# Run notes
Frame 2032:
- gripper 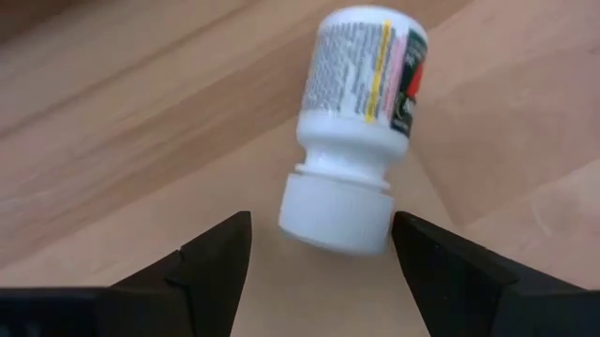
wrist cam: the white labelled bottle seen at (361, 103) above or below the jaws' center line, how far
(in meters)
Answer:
Shift 0.044 m up to line up.
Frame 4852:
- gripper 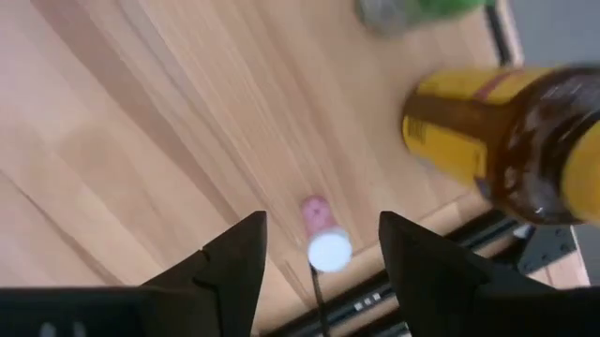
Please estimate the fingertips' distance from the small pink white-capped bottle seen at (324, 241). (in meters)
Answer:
0.078 m away.
